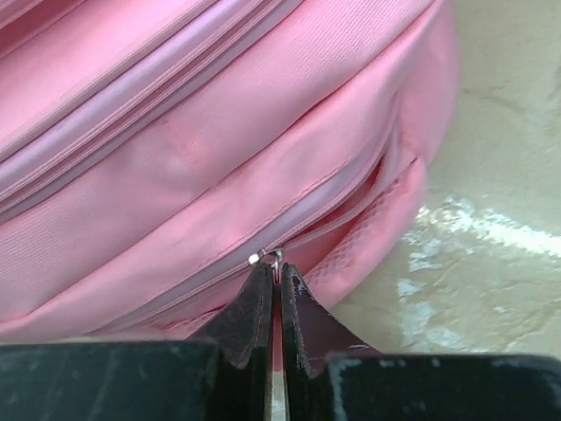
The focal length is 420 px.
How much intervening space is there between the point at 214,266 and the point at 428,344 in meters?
0.133

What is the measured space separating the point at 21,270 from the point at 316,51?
0.111 m

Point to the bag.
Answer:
(201, 122)

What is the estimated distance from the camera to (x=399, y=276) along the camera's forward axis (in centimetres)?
22.0

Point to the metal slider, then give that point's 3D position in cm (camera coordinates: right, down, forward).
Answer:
(268, 256), at (-0.4, 1.6, 14.1)

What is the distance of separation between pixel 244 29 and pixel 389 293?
15.8 centimetres

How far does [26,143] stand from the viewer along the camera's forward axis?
0.108 metres

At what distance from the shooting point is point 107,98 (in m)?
0.107

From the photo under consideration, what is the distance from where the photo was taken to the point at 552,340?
19.9cm

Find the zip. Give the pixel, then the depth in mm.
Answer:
(379,180), 157 mm

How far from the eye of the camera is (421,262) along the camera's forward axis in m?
0.219

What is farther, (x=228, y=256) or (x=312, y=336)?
(x=228, y=256)

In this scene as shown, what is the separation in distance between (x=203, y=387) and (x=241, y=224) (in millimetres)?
99

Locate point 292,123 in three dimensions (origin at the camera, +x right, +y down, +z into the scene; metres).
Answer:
(0.004, -0.026, 0.127)

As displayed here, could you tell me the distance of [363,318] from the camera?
0.220 metres

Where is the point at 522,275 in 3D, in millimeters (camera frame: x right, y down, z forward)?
(122, 33, 207)

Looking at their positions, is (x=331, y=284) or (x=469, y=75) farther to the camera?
(x=469, y=75)

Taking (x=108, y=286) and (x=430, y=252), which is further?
(x=430, y=252)

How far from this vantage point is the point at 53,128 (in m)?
0.108

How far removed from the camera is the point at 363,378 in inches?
1.24
